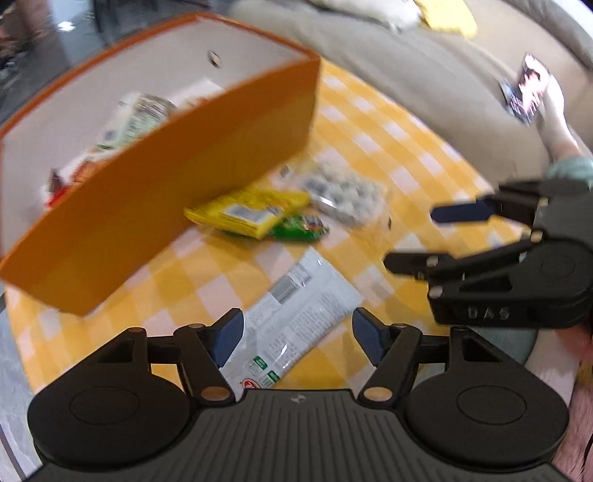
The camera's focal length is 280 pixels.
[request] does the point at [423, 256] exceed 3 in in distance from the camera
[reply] yes
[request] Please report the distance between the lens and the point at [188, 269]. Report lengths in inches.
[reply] 8.7 in
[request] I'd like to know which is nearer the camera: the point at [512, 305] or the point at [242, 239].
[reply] the point at [512, 305]
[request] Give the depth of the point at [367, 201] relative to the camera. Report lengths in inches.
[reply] 9.8 in
